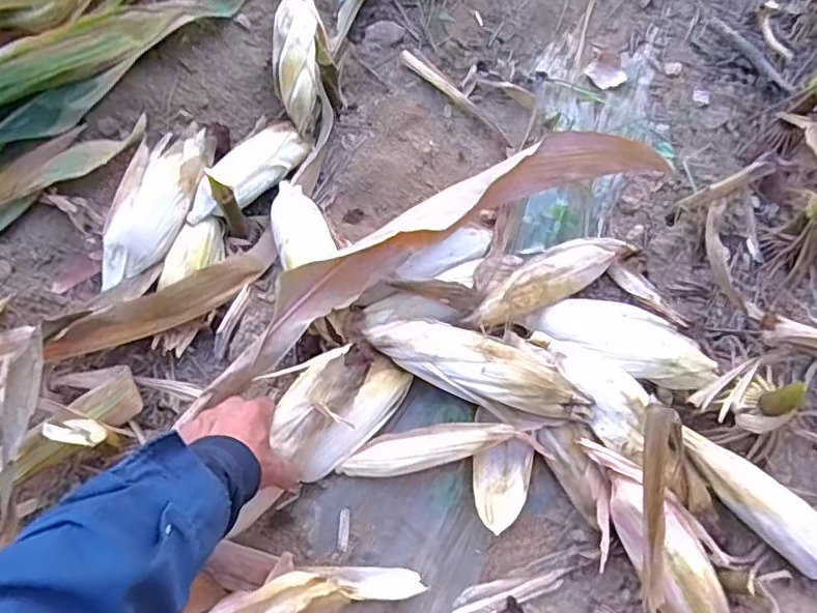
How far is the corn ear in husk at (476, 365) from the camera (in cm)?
66.5
